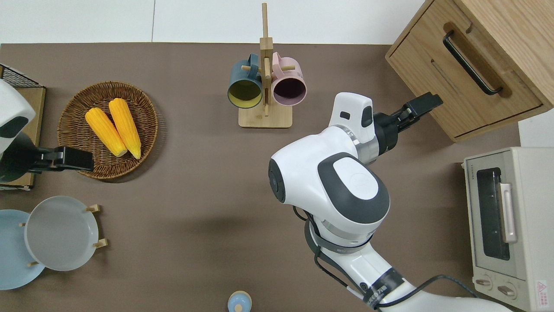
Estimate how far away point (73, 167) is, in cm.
48.0
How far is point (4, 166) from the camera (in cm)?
37.9
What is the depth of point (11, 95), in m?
0.357
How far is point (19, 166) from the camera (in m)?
0.400
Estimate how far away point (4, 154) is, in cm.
37.7
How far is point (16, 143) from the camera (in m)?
0.392
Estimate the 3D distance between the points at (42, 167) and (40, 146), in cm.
3.1
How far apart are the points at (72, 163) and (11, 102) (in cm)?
12.3
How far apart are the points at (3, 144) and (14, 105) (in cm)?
4.9
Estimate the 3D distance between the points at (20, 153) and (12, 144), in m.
0.016
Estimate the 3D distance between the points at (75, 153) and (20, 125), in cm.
10.0
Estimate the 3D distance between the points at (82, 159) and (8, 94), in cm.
14.9
